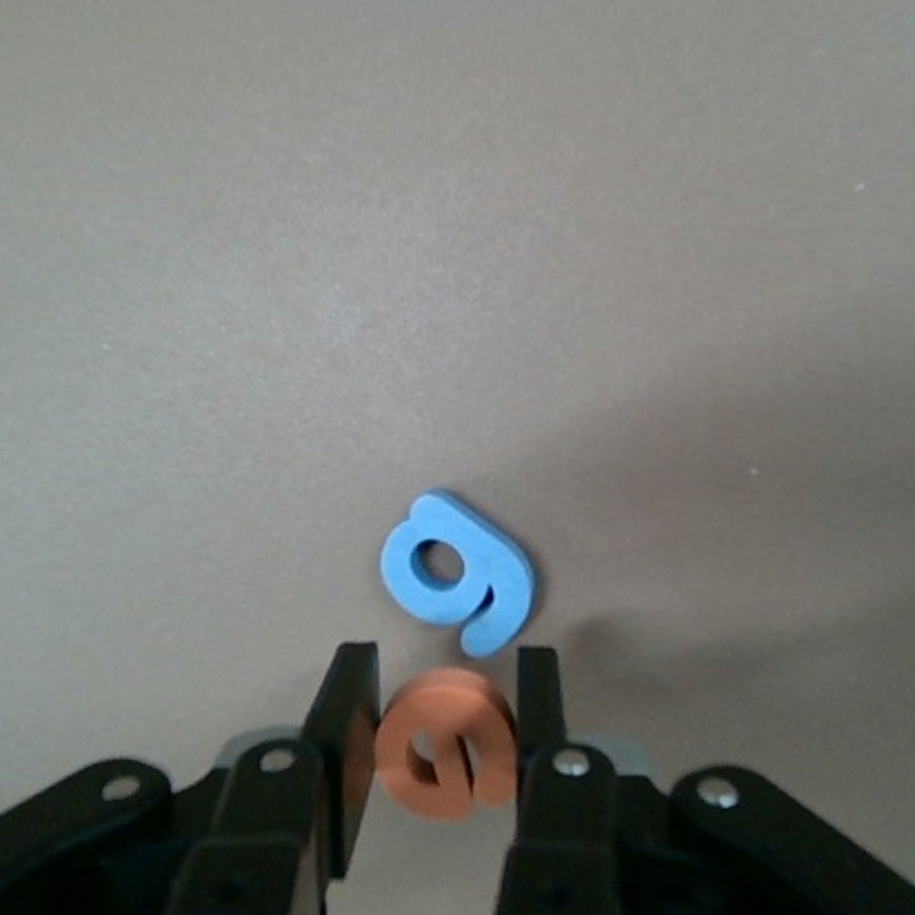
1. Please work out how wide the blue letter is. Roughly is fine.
3 centimeters.
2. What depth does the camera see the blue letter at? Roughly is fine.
19 centimeters.
